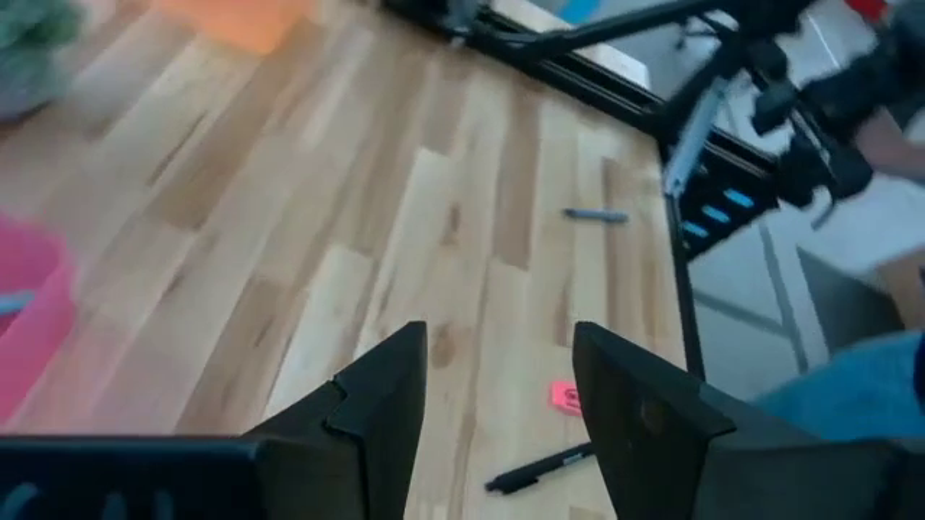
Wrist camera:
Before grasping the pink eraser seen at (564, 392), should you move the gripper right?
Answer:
Yes.
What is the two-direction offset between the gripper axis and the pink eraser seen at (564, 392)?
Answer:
Right 7.1 cm; down 17.7 cm.
